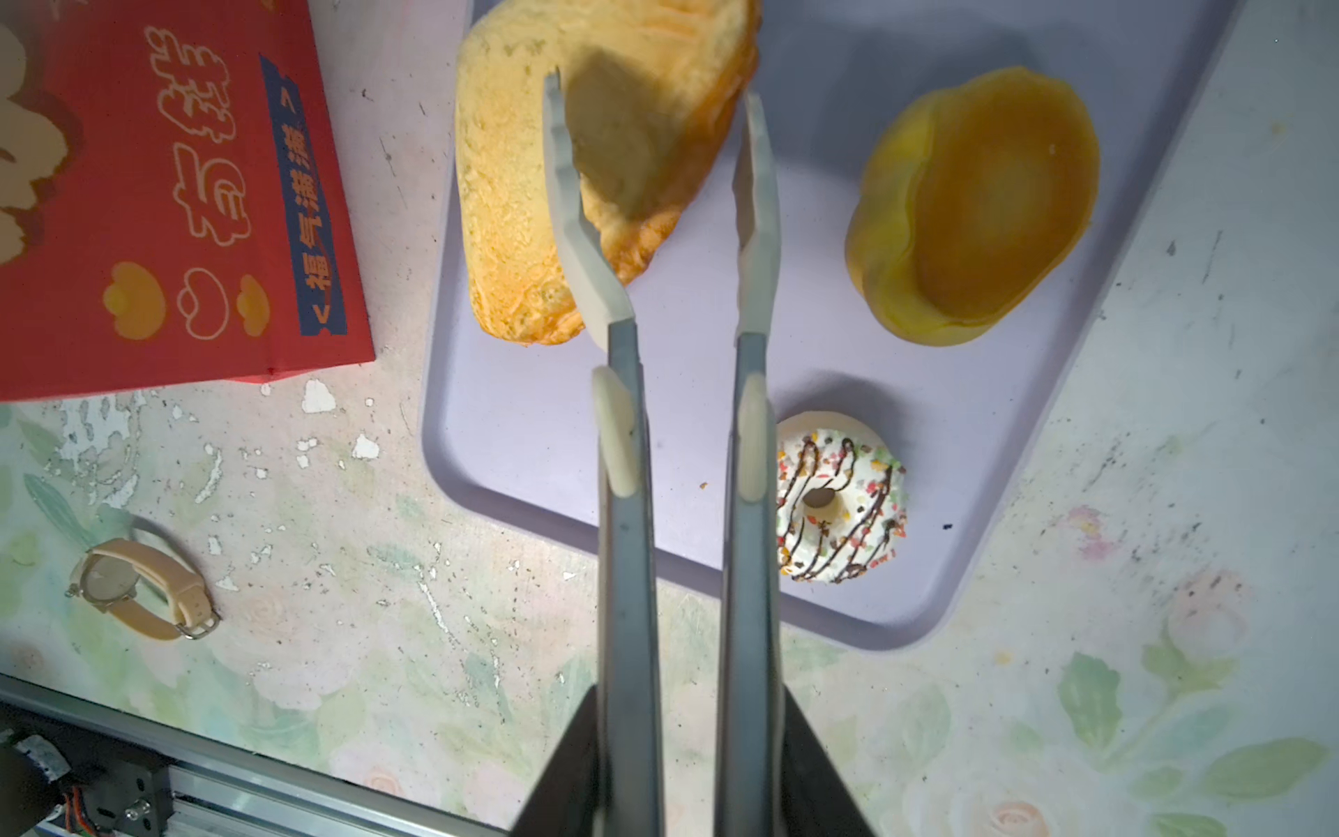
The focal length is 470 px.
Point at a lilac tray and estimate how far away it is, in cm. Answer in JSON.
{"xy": [508, 434], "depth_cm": 24.2}
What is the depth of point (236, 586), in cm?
29.5
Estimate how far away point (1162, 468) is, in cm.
20.5
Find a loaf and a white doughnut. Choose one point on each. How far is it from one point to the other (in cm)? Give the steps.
Loaf: pixel (508, 182), depth ≈ 14.3 cm
White doughnut: pixel (844, 536), depth ≈ 19.7 cm
Offset across the image ≈ 16.4 cm
Depth offset = 19.7 - 14.3 = 5.4 cm
Total distance = √(offset across the image² + depth offset²) = √(16.4² + 5.4²) = 17.3 cm
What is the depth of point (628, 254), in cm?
14.8
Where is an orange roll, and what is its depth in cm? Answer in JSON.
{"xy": [978, 210], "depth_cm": 15.0}
